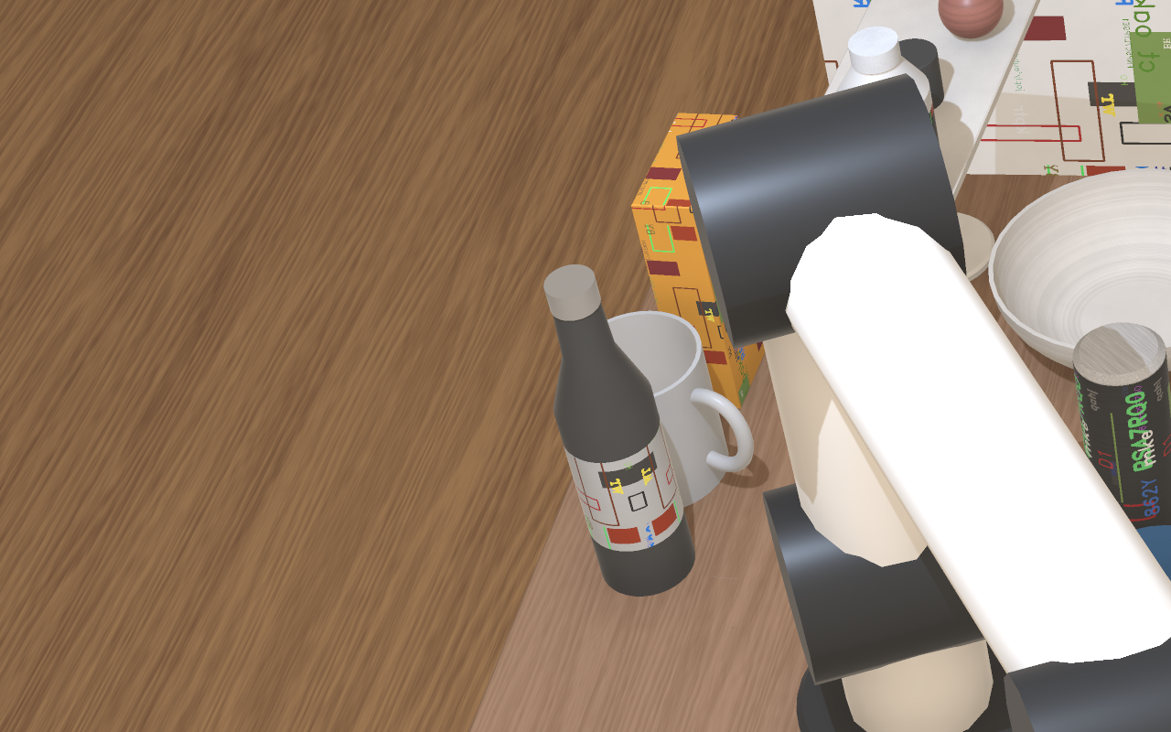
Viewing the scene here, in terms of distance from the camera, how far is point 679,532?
67.62 inches

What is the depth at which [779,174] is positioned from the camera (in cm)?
132.6

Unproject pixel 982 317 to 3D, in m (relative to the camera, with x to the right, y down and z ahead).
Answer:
(0.184, -0.023, 1.299)

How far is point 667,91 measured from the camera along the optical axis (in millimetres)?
3326

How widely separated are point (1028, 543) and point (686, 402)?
0.535m

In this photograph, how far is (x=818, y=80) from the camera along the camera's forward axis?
3280 millimetres

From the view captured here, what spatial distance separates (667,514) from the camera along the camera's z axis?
170.1cm

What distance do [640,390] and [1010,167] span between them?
855mm

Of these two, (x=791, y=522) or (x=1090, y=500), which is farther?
(x=791, y=522)

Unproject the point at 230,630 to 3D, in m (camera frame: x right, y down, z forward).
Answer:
(-0.353, 0.264, 2.796)

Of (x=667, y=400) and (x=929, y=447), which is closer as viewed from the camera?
(x=929, y=447)

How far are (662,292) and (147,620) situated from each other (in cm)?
119.1

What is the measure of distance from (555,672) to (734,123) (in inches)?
18.19

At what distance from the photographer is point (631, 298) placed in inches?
120.16

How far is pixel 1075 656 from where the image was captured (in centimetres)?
119.5

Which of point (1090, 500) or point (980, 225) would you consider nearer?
point (1090, 500)

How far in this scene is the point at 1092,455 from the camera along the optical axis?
1.647 metres
